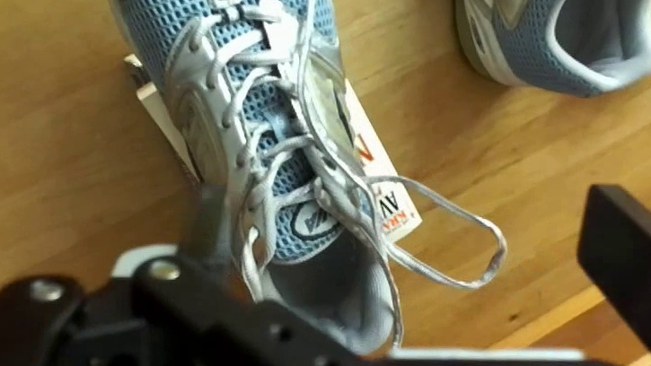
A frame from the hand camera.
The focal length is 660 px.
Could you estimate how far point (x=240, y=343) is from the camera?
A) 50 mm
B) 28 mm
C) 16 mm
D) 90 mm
D

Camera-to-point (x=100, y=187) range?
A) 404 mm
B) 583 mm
A

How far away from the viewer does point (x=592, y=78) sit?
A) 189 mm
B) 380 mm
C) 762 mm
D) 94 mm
B

